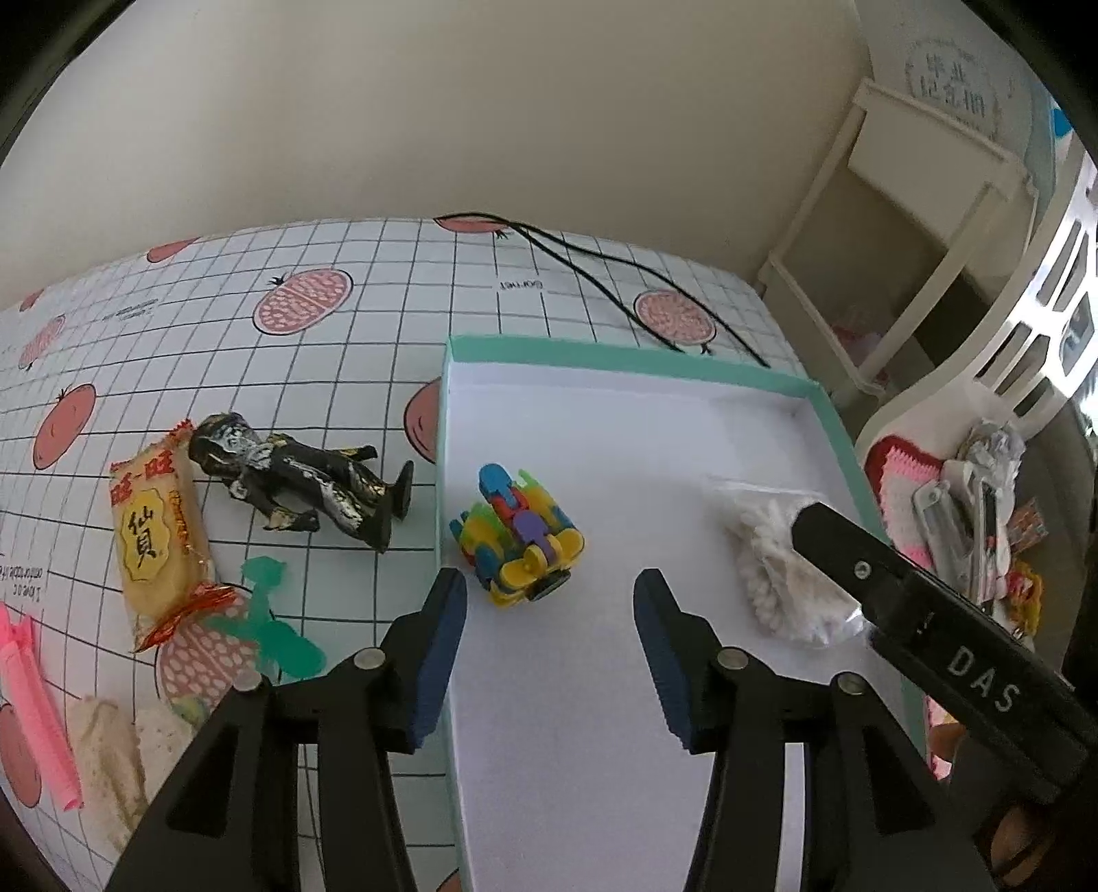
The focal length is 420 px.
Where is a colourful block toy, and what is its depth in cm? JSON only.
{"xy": [520, 543], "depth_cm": 13.2}
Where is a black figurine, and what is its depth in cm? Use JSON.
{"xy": [253, 466], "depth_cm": 13.2}
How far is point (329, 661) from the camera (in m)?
0.13
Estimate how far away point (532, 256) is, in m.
0.29
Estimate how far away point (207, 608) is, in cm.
11.2
